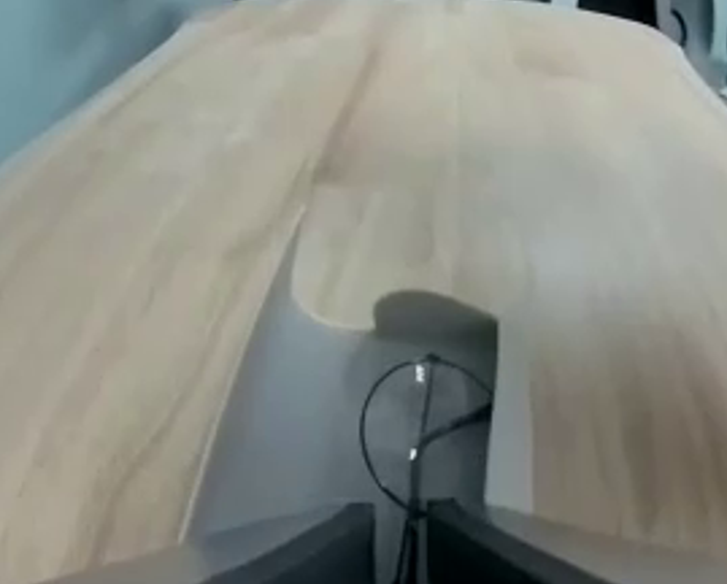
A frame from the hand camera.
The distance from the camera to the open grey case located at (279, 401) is 15cm.
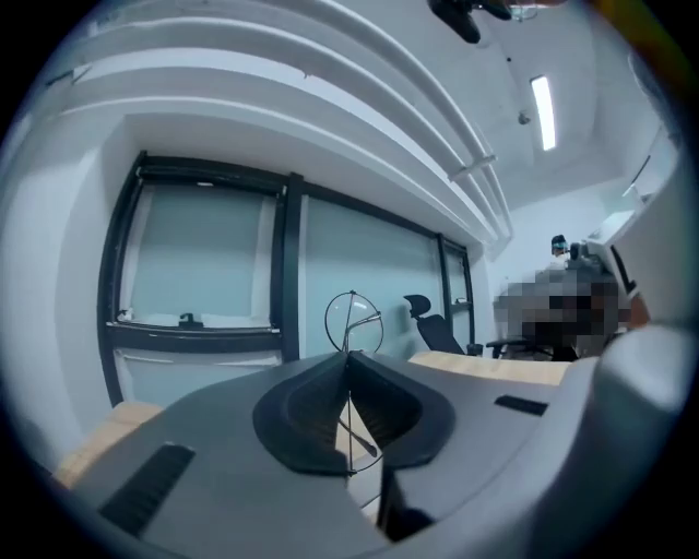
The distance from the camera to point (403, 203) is 117cm.
